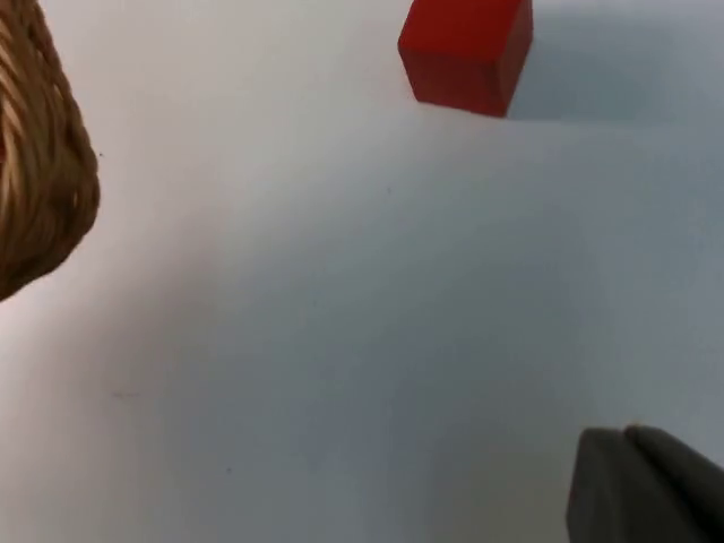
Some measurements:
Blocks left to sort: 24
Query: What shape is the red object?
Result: Like a cube
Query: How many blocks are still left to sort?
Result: 24 blocks
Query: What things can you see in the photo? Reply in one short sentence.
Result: A red block, part of a woven basket and a dark gripper tip are in view on a white surface.
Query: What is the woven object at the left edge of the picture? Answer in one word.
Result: Basket
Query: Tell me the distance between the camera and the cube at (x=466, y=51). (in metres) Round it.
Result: 0.31 meters
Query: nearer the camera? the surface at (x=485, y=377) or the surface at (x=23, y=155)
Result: the surface at (x=23, y=155)
